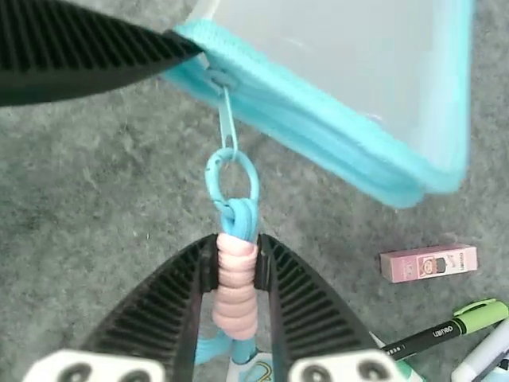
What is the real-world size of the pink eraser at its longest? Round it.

6 centimeters.

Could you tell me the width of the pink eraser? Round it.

2 centimeters.

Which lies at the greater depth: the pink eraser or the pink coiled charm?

The pink eraser.

